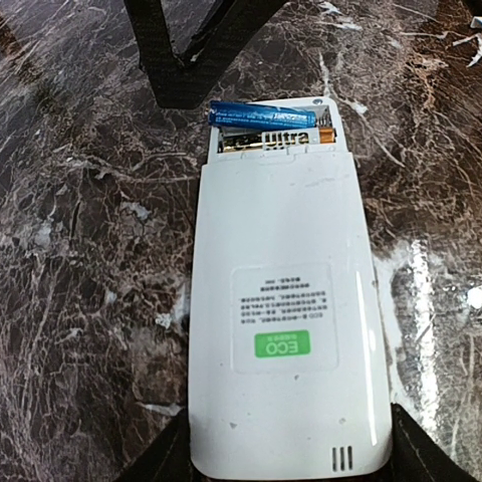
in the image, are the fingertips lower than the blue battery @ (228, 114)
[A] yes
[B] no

A

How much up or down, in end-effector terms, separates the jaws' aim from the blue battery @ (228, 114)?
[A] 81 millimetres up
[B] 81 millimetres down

A

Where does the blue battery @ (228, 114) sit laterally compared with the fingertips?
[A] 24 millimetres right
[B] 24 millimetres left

B

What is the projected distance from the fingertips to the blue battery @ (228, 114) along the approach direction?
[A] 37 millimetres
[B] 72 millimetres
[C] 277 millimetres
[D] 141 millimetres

B

